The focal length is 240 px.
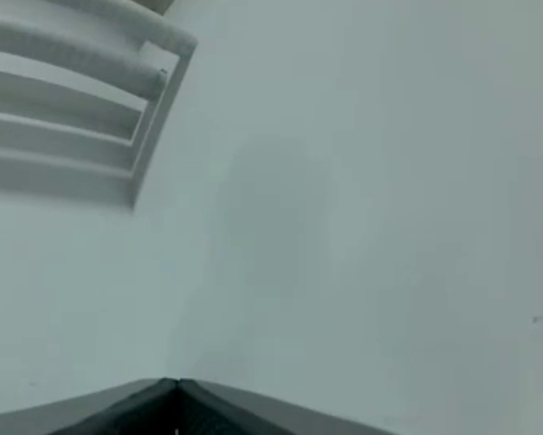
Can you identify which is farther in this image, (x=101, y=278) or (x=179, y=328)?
(x=101, y=278)

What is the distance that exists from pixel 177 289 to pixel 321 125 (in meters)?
0.560

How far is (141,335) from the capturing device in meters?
0.736

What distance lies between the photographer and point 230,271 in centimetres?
56.1

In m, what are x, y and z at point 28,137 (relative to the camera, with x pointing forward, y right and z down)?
(0.643, -0.908, -0.378)

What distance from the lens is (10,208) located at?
519 millimetres

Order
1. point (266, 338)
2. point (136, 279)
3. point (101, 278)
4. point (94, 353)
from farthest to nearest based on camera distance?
1. point (136, 279)
2. point (101, 278)
3. point (94, 353)
4. point (266, 338)

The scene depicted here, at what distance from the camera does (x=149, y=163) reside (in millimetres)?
892

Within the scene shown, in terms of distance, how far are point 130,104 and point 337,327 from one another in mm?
1161

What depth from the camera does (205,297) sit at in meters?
0.591

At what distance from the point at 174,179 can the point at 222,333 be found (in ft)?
1.674

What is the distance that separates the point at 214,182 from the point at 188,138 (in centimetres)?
22.2

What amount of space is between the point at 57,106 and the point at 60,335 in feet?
3.171

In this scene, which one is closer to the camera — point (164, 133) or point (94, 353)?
point (94, 353)

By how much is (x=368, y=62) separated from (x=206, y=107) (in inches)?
18.15

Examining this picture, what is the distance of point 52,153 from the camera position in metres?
0.714

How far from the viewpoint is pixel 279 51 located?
1.889ft

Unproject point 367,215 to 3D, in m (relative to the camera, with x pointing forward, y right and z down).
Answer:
(0.422, 0.157, -0.006)

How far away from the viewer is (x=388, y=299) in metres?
0.377

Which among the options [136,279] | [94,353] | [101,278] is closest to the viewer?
[94,353]

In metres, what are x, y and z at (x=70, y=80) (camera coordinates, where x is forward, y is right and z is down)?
(0.738, -0.760, -0.624)

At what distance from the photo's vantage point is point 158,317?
2.269 ft

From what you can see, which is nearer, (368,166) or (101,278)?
(368,166)
